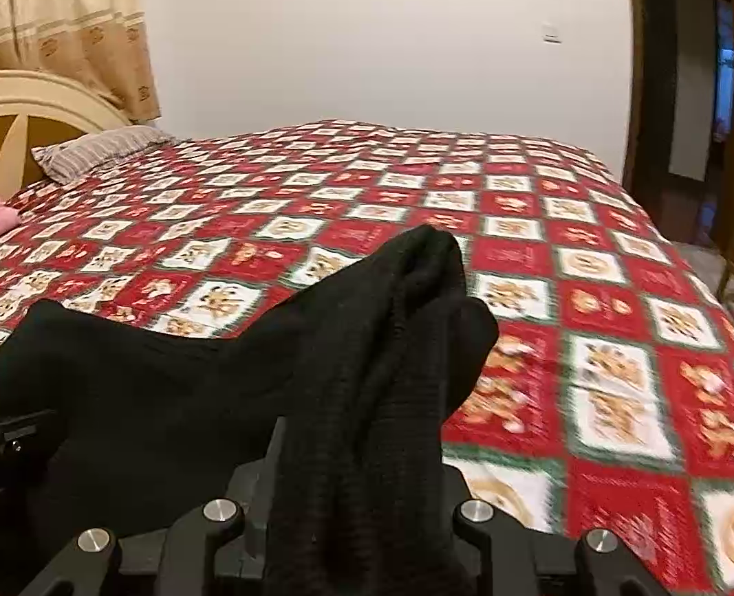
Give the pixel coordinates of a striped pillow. column 98, row 149
